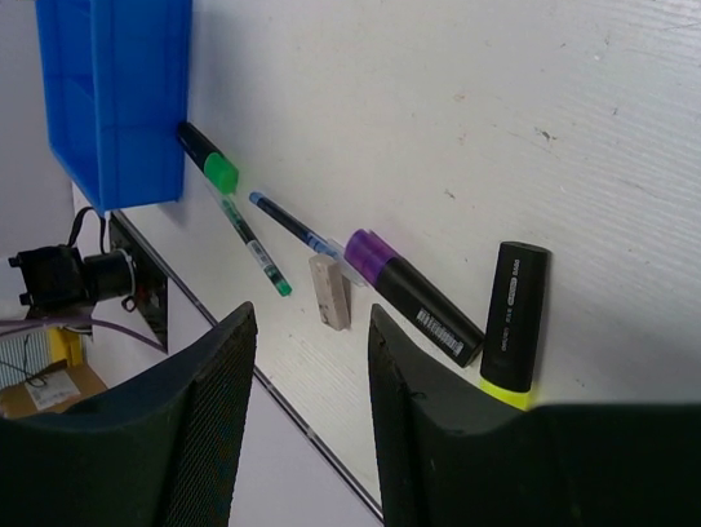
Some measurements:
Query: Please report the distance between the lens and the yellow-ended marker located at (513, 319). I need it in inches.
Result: 9.9in.
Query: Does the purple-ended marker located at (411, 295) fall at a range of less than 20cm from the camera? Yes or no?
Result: No.
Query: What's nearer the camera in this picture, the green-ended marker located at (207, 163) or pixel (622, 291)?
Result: Pixel (622, 291).
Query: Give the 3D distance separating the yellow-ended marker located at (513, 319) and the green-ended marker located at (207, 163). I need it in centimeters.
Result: 31.2cm.
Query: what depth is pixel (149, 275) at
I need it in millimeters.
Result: 649mm.
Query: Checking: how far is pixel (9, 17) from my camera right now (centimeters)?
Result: 69.7cm.
